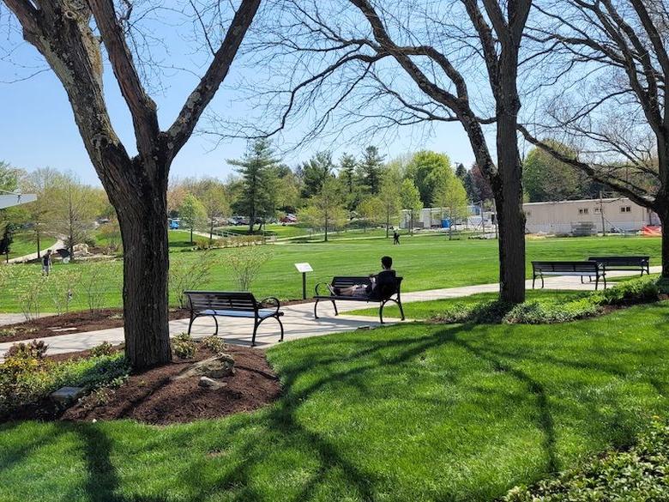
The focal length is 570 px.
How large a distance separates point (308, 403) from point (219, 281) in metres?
18.9

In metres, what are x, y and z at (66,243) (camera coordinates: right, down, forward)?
(-24.26, -0.70, 52.00)

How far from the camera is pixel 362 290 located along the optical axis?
1185 cm

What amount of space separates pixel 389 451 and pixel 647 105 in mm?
12720

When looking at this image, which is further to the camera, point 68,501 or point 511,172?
point 511,172

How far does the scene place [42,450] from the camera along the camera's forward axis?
171 inches

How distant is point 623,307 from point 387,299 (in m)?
4.06

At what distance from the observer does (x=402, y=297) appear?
1498 centimetres

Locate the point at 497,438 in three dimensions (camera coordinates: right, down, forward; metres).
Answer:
(1.15, 1.32, 4.03)

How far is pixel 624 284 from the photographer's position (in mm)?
11320

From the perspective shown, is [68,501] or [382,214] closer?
[68,501]

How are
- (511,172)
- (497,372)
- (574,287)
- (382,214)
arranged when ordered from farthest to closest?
(382,214) > (574,287) > (511,172) > (497,372)

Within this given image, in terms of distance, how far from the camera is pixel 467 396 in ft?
16.4

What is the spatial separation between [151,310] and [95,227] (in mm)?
55220

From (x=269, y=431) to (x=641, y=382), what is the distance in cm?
336

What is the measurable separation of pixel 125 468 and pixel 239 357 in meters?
2.88

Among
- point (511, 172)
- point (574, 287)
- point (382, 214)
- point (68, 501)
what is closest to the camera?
point (68, 501)

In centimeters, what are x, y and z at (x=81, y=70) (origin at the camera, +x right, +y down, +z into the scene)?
(-253, -180, 574)

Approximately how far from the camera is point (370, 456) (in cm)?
385

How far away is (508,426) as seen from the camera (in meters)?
4.24

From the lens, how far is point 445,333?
8023 mm

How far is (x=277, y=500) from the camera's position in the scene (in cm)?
331

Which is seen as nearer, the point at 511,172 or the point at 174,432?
the point at 174,432
